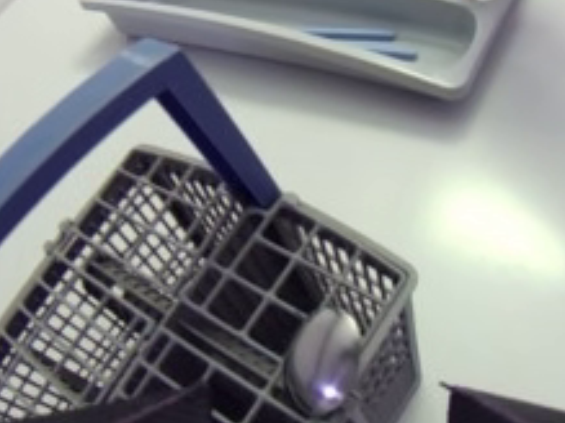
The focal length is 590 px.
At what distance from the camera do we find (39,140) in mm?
142

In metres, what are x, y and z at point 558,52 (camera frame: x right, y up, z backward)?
(0.203, 0.122, -0.392)

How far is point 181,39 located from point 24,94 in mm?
177

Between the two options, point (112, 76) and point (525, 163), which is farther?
point (525, 163)

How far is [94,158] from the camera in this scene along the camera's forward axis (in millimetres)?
452

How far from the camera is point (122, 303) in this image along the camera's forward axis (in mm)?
223

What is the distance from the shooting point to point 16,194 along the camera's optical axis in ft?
0.439

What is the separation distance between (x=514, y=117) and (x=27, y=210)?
326 mm

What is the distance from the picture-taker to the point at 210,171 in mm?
241

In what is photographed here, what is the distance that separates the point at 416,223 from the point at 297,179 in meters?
0.086

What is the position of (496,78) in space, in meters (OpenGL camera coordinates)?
(0.151, 0.097, -0.392)

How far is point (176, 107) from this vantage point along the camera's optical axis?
171mm

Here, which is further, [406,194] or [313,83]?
[313,83]

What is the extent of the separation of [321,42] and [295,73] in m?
0.057

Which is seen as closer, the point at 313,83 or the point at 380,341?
the point at 380,341

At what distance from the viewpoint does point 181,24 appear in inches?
17.65

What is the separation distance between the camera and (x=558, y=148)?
34.7cm

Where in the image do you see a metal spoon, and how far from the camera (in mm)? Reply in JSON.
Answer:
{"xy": [323, 354], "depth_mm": 174}
